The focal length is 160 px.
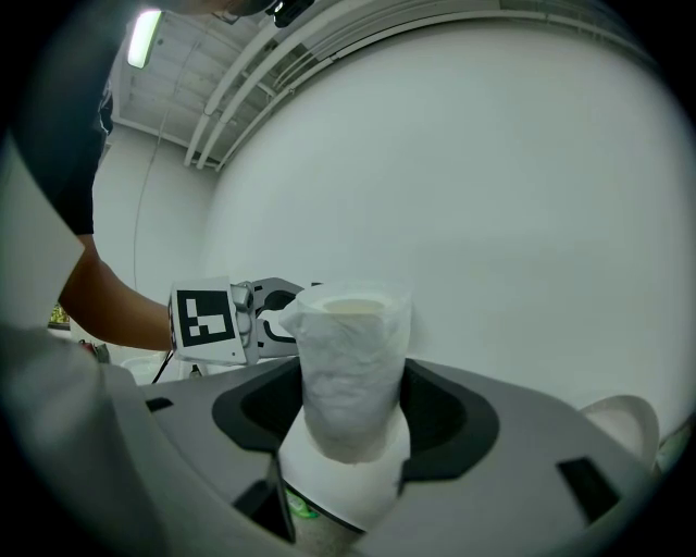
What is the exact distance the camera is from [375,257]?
14.37 inches

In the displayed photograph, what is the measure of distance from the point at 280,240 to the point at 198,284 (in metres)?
0.49

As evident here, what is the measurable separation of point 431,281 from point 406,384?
255 mm

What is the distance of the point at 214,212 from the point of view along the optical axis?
4.485 ft

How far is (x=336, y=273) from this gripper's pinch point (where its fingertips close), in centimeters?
32.1

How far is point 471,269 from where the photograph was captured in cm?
25.9

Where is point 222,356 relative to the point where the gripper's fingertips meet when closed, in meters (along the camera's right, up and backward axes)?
(-0.114, -0.022, -0.017)

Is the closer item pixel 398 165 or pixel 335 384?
pixel 335 384

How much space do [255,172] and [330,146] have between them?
2.250 feet

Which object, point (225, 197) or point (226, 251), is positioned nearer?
point (226, 251)

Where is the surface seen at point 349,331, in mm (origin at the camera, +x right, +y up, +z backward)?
(0, -23, -67)

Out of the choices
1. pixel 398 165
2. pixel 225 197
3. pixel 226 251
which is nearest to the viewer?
pixel 398 165

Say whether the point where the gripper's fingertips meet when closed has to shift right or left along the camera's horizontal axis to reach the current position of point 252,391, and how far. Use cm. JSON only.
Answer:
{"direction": "left", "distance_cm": 3.0}

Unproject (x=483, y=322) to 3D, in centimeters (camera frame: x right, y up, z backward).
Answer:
(23.6, -8.0, -23.8)

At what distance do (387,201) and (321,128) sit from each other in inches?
21.11

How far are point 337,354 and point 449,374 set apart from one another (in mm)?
53

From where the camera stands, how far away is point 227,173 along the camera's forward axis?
1.38 metres

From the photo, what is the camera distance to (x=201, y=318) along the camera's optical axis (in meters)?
0.12

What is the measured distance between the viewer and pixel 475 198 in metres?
0.26

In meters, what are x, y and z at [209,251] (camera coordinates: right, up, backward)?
(-1.331, 0.241, -1.264)

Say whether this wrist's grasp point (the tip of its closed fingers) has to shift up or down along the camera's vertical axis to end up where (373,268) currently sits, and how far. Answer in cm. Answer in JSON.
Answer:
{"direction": "up", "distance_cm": 7.4}

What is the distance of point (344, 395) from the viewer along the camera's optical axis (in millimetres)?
73

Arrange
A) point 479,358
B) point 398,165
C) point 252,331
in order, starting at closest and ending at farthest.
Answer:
point 252,331
point 479,358
point 398,165

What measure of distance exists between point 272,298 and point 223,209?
59.33 inches

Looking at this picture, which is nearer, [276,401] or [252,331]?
[276,401]

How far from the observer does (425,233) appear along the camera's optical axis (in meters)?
0.31

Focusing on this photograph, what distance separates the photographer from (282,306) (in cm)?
25.8
